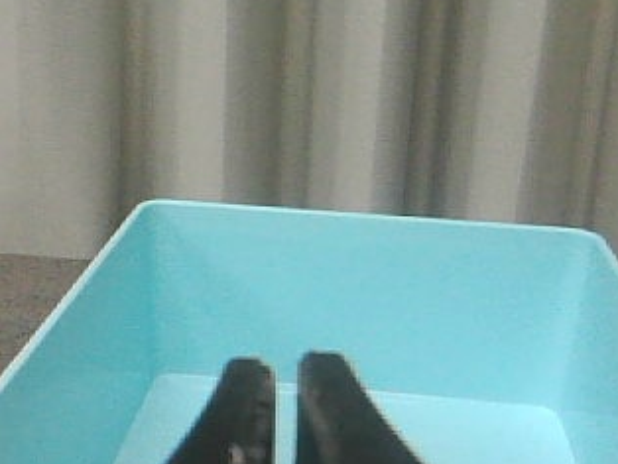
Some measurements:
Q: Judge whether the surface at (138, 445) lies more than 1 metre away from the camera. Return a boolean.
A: false
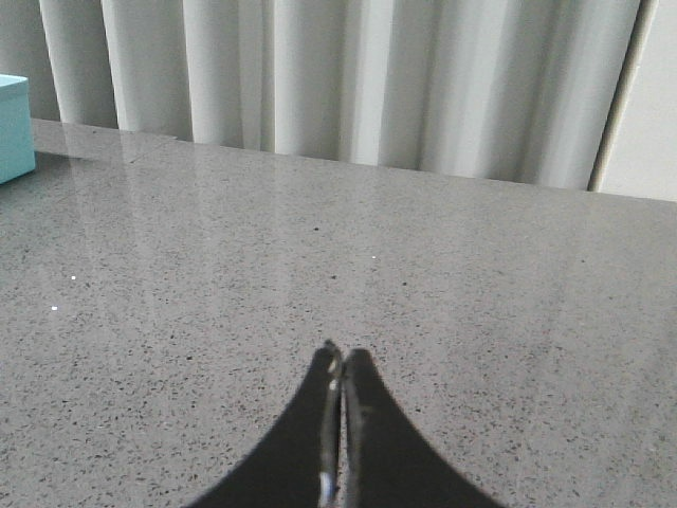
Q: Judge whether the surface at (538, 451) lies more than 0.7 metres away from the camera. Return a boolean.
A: false
